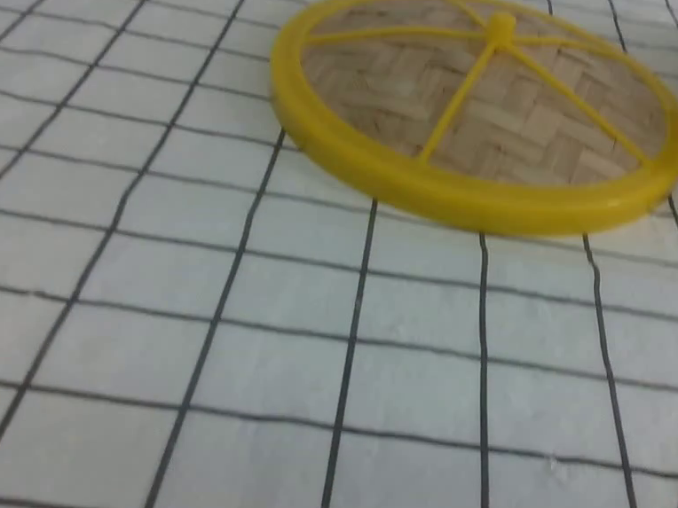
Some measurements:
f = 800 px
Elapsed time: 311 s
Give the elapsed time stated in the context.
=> 311 s
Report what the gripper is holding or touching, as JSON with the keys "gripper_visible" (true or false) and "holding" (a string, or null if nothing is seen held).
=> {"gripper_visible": false, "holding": null}
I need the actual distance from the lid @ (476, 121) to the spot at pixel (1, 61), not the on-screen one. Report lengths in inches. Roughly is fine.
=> around 9 in
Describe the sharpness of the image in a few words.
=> Slightly blurry and soft
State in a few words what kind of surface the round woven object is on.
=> A white cloth with dark grid lines
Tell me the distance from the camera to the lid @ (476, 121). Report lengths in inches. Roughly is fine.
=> around 14 in
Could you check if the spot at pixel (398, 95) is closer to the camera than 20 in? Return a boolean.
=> true
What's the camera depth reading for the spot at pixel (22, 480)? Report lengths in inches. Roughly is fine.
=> around 9 in
